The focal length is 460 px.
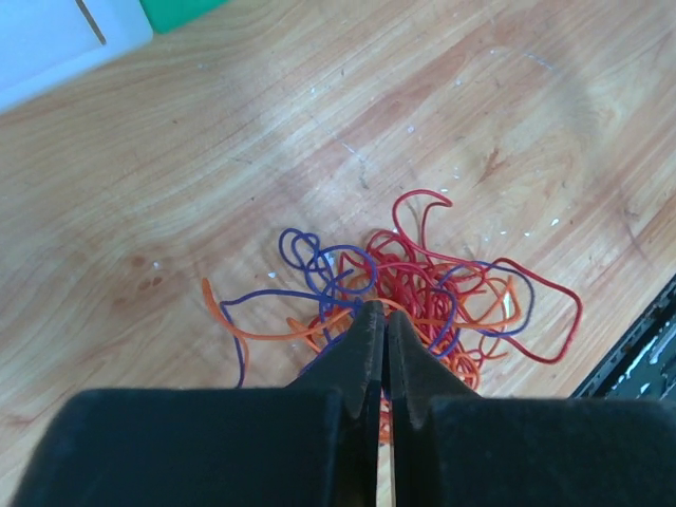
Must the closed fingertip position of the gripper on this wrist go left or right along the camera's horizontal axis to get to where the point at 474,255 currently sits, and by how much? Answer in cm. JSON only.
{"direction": "right", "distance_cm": 6.9}

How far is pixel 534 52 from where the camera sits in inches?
10.34

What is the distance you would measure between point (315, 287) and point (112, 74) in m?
0.126

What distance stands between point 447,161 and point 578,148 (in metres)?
0.109

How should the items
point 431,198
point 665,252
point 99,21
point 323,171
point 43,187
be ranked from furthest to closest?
1. point 665,252
2. point 431,198
3. point 323,171
4. point 43,187
5. point 99,21

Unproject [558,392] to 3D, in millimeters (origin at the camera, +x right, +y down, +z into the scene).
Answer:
(170, 108, 334)

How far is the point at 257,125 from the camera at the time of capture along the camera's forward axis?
21.0cm

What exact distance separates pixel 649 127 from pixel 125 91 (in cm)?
34.3

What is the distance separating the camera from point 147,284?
8.11 inches

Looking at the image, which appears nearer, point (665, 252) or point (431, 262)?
point (431, 262)

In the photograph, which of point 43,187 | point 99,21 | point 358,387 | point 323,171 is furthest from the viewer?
point 323,171

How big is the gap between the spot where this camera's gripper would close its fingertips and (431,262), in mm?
117

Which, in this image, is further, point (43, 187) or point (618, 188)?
point (618, 188)

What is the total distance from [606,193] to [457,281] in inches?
5.70

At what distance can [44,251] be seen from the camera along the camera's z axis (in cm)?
18.9

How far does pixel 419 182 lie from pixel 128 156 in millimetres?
141

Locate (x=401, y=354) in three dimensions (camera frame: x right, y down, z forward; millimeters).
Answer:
(14, 22, 99)

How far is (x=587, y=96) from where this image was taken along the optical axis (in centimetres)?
28.7

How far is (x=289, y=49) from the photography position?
20.9cm

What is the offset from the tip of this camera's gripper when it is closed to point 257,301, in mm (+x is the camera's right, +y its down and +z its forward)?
(-54, 3, 79)

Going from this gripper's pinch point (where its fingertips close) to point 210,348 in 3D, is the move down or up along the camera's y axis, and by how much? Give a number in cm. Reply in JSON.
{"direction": "down", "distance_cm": 2.5}

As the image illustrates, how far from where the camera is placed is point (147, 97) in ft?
0.630

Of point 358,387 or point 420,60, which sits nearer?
point 358,387

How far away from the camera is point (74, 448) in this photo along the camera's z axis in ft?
0.111

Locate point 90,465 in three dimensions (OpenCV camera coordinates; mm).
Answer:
(-17, 15, 33)

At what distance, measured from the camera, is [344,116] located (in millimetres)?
225

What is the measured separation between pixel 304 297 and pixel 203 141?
8.7cm
